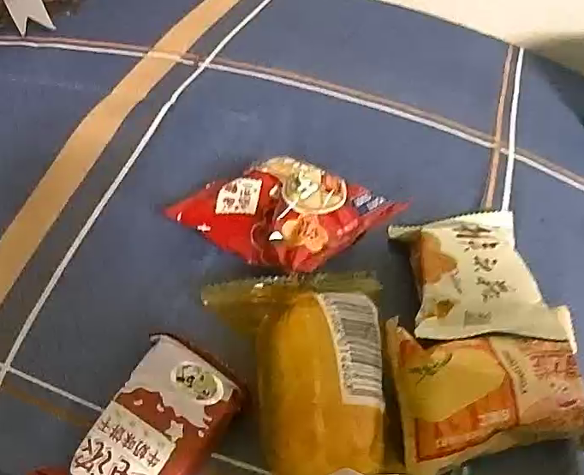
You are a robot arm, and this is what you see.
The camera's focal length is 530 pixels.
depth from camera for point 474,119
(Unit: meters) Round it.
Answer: The camera sees point 474,119 at a depth of 0.32 meters.
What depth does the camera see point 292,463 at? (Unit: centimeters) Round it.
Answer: Point 292,463 lies at roughly 16 centimeters from the camera.
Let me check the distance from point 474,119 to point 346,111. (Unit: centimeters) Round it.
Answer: As the crow flies, point 474,119 to point 346,111 is 8 centimeters.
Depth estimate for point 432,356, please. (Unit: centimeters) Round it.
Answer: Relative to the camera, point 432,356 sits at a depth of 18 centimeters.
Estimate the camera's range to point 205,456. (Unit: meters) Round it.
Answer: Point 205,456 sits 0.18 meters from the camera.
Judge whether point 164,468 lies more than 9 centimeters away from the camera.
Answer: Yes
